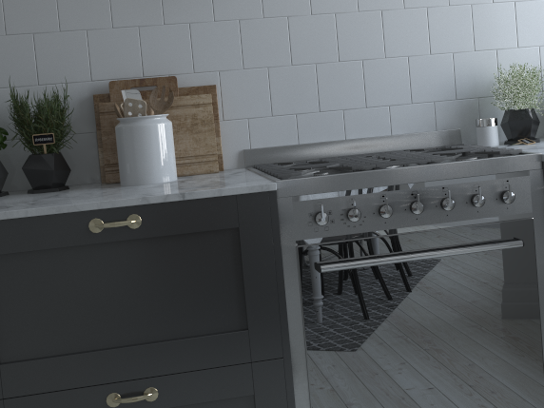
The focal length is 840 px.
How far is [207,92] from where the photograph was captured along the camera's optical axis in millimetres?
2788

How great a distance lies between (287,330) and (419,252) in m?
0.42

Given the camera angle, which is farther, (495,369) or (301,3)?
(301,3)

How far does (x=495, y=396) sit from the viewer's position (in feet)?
7.99

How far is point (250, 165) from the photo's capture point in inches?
112

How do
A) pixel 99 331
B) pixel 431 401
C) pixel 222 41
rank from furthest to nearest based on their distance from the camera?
pixel 222 41 → pixel 431 401 → pixel 99 331

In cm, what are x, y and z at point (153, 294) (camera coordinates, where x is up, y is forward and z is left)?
(-24, 225, 31)

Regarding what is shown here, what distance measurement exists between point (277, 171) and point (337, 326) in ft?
1.56

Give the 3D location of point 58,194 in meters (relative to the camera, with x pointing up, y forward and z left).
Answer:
(0.03, 2.50, 0.62)

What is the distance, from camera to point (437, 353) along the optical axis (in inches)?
94.3

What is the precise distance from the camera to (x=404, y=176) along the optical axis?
233cm

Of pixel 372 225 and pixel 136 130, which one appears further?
pixel 136 130

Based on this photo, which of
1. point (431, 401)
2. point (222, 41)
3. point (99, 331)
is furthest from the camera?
point (222, 41)

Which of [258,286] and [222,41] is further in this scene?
[222,41]

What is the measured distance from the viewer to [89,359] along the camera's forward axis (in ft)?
7.31

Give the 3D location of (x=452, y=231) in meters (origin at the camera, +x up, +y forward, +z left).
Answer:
(-0.08, 2.36, -0.51)

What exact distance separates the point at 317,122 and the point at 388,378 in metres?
0.94

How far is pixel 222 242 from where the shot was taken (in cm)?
226

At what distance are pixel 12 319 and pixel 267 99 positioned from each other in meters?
1.12

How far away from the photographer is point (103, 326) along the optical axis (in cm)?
223

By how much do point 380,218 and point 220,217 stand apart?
1.46 feet

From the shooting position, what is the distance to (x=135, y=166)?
2.54 meters

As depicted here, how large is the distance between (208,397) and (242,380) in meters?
0.10
